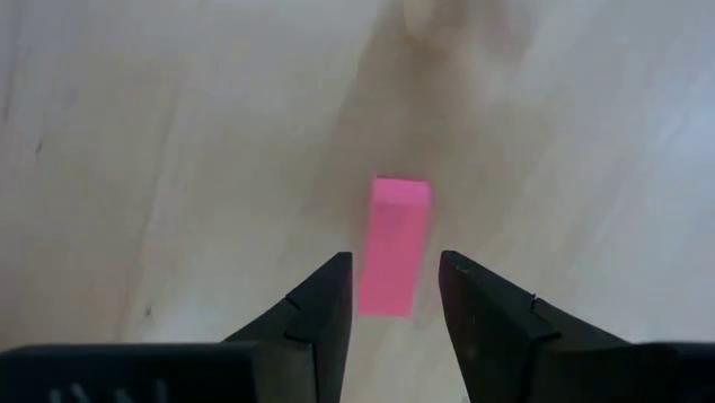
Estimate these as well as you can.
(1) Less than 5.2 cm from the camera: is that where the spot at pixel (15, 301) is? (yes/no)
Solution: No
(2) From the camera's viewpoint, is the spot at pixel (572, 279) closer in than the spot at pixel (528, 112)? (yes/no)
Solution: No
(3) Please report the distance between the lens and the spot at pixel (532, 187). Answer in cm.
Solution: Around 12.4 cm
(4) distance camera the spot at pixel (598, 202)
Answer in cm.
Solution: Around 12.7 cm
